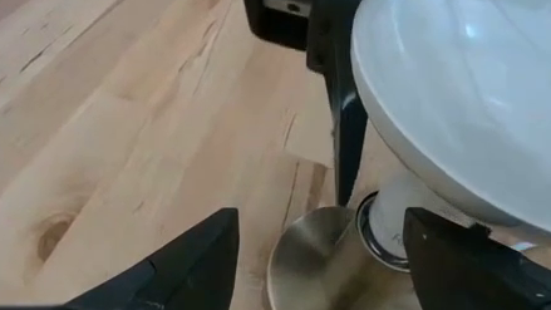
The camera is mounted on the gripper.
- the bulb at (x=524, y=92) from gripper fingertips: 5.7 cm
